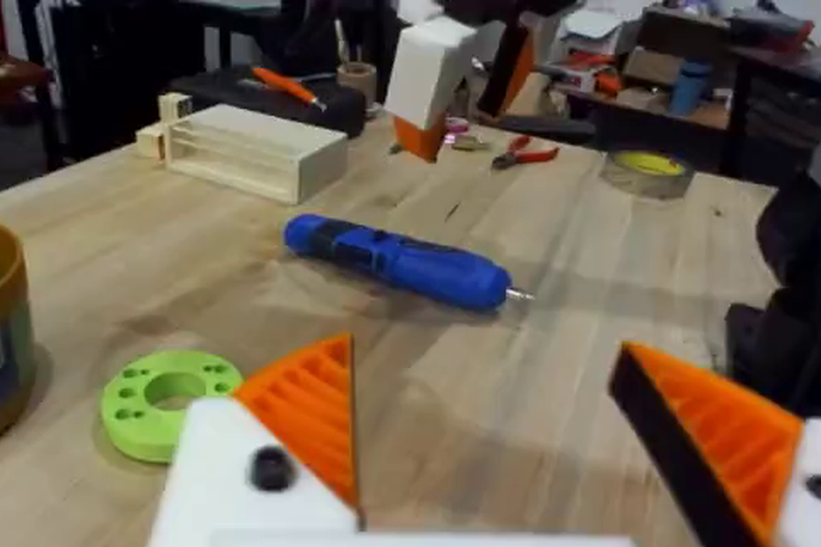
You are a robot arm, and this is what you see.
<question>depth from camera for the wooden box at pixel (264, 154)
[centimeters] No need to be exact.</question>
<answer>68 centimeters</answer>
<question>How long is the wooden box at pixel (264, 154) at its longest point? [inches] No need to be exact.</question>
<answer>8 inches</answer>
